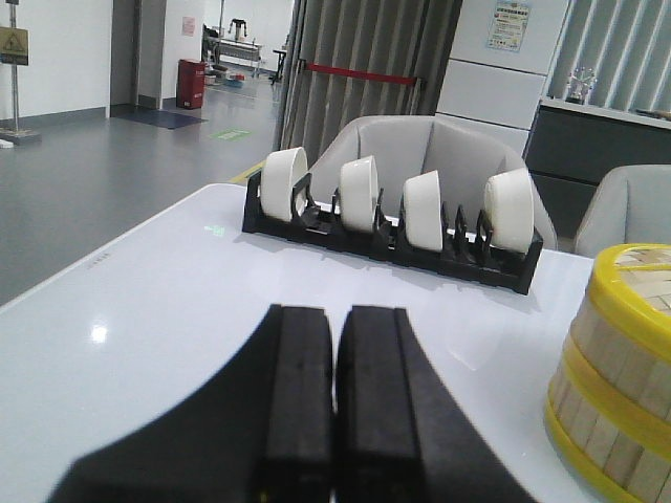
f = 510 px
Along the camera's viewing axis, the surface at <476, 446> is 7 cm out.
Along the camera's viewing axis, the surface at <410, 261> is 70 cm out.
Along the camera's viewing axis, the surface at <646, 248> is 45 cm out.
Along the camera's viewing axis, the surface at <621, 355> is 36 cm out.
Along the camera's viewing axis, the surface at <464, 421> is 8 cm out.
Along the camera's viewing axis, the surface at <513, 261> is 70 cm out.
